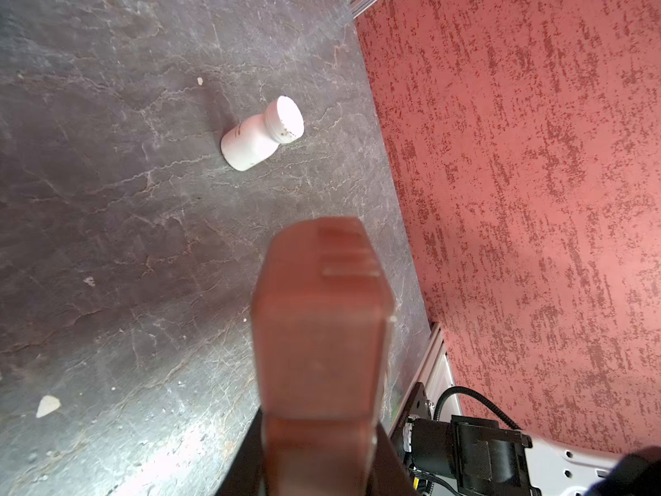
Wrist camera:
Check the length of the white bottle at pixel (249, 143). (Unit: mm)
Approximately 76 millimeters.

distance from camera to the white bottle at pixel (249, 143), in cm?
About 23.4 centimeters.

